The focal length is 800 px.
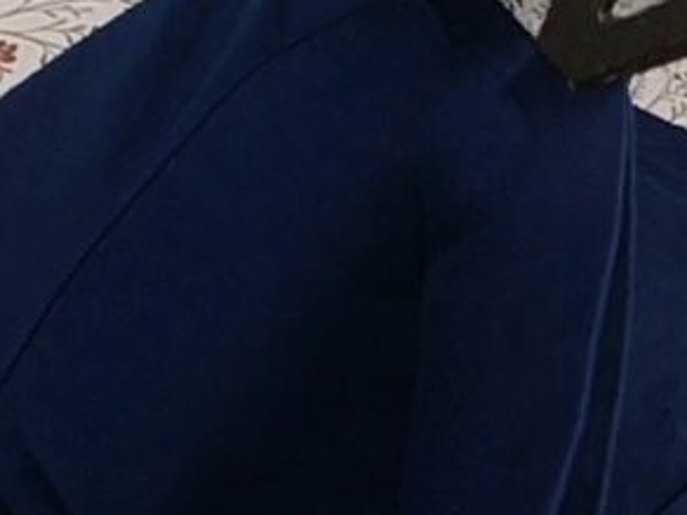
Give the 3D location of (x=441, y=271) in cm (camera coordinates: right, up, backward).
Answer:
(2.5, -0.4, -20.2)

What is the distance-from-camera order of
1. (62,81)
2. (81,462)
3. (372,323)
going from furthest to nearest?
(62,81) → (372,323) → (81,462)

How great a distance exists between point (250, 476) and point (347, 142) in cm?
9.8

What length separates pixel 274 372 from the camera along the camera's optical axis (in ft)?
0.611

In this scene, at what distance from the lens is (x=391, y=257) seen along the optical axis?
0.682ft

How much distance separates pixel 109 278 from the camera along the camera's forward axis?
19.0 centimetres

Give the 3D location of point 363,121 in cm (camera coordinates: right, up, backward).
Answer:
(0.6, 3.9, -22.8)

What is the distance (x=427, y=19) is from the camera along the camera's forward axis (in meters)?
0.255

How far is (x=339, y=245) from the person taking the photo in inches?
8.17

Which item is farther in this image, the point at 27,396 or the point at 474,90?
the point at 474,90

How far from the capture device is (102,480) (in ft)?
0.530

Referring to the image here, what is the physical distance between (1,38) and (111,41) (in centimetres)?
4.2

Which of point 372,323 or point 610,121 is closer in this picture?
point 610,121

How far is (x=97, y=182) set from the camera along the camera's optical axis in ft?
0.669

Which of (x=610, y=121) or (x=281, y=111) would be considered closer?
(x=610, y=121)

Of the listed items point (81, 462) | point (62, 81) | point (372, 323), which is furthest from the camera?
point (62, 81)

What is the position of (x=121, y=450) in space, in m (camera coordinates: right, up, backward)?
(-0.049, -0.041, -0.167)

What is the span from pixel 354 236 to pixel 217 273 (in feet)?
0.122

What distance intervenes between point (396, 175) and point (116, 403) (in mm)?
98

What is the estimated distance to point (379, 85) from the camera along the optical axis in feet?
0.770

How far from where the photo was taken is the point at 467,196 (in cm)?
21.3

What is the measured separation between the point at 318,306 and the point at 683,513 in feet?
0.335
